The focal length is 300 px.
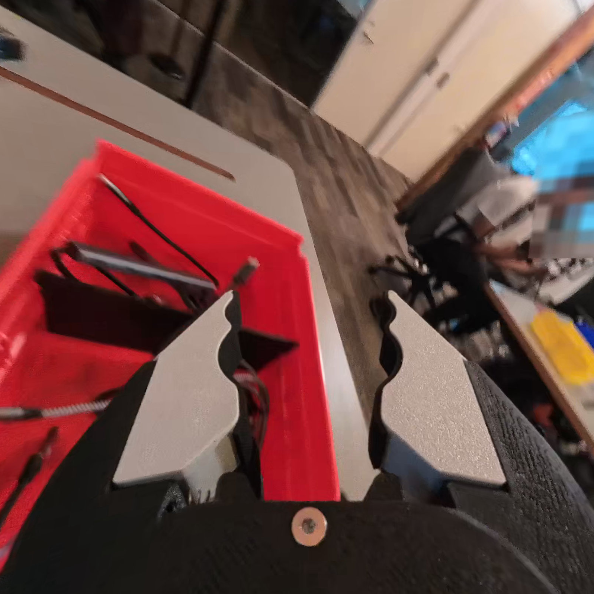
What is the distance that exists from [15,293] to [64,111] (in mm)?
373

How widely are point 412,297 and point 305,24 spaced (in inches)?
121.63

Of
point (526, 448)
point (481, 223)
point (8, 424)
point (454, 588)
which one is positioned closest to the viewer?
point (454, 588)

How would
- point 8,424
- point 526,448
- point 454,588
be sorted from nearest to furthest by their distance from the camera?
point 454,588 → point 526,448 → point 8,424

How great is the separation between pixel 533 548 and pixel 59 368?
29.9 centimetres

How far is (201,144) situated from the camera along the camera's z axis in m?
0.57

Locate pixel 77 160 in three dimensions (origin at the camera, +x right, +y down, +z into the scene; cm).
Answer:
(-26.1, -16.1, 38.7)

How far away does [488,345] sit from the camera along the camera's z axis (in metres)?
2.59

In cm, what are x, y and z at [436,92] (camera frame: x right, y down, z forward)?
(177.5, -255.3, 388.0)

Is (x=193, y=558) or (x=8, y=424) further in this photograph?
(x=8, y=424)

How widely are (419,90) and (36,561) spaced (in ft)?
15.80

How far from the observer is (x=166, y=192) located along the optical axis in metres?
0.31

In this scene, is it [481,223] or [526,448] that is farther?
[481,223]

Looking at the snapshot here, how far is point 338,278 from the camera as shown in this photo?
1.92m

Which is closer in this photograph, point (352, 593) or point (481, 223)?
point (352, 593)

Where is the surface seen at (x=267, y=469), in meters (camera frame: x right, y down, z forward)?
(-0.025, 0.153, 0.255)

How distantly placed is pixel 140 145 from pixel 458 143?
346.6 centimetres

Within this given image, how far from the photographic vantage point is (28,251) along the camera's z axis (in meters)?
0.19

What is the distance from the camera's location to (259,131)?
8.569 ft

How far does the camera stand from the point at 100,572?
0.04 meters

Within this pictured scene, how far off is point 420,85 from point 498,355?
3.45 meters

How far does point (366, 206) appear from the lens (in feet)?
9.87

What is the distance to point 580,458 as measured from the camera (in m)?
1.99
